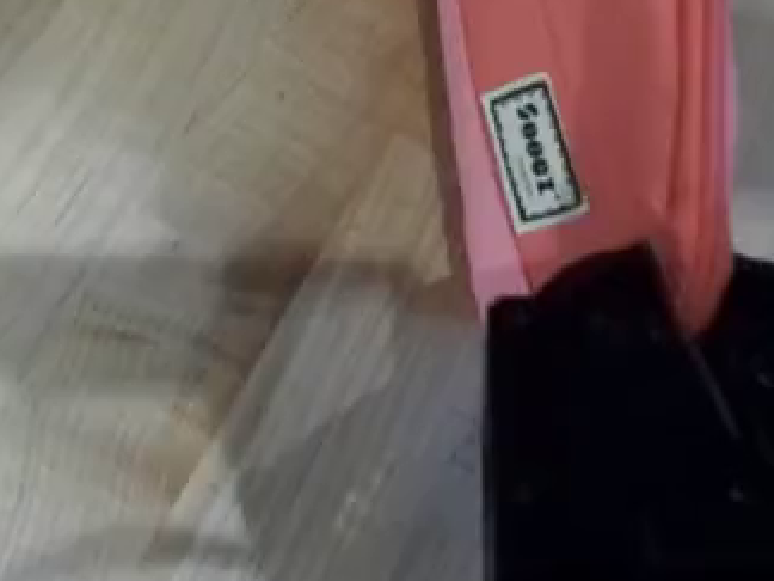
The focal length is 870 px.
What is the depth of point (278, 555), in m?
0.221
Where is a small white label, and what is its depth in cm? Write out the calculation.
Location: (536, 154)
Opposite edges: (510, 84), (552, 223)
Apparent size = sqrt((552 - 510)^2 + (223 - 84)^2) = 145 px
Actual size ≈ 3.6 cm
Distance = focal length * actual size / apparent size = 870 * 3.6 / 145 = 21.6 cm
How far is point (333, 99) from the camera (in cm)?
24.7
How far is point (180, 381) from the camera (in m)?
0.221
